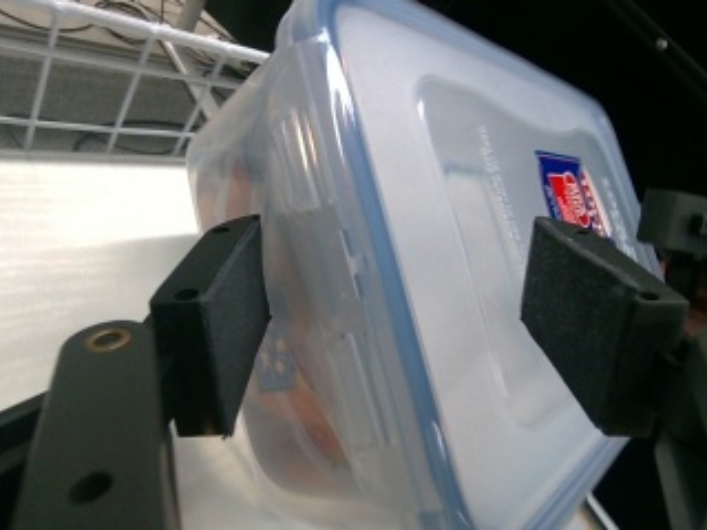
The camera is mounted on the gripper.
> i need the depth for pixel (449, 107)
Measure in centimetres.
Looks like 17.8 centimetres.
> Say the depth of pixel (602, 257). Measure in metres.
0.084 metres or so.
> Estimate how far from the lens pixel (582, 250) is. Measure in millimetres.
About 88 millimetres from the camera.
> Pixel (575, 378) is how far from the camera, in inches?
It's roughly 3.5 inches from the lens.
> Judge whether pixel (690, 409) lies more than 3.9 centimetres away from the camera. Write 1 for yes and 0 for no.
1
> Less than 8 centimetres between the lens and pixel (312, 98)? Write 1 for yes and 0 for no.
0
